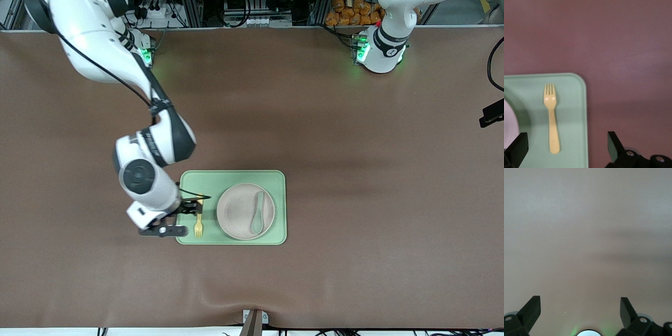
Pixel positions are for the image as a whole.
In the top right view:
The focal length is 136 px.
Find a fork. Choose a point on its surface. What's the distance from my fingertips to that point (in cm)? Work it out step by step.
Where the fingertips would meet: at (568, 133), depth ≈ 16.4 cm
Fork: at (552, 116), depth ≈ 29.4 cm
Forward = object depth - fingertip depth = 29.4 - 16.4 = 13.0 cm
Right of the fingertips ≈ -4.3 cm
Down from the fingertips ≈ 0.9 cm
Straight-line distance = √(forward² + right² + down²) = √(13.0² + (-4.3)² + 0.9²) = 13.7 cm
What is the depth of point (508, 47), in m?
0.284
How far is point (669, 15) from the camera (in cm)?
27.7
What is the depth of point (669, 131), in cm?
30.2
